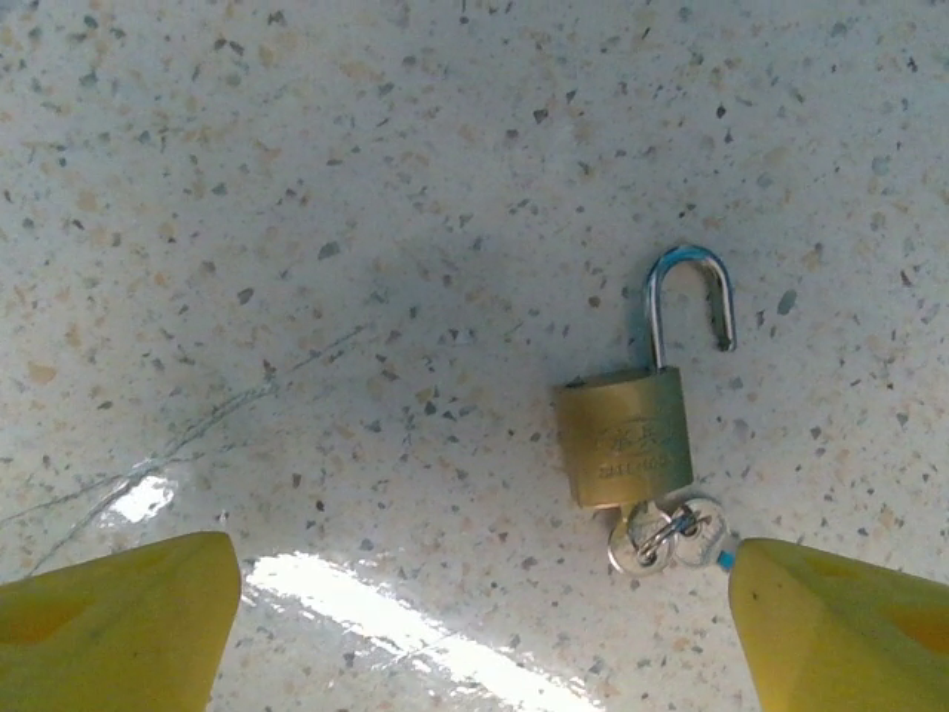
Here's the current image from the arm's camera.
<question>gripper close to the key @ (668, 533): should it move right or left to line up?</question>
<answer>right</answer>
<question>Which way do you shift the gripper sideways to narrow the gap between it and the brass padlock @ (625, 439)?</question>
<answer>right</answer>
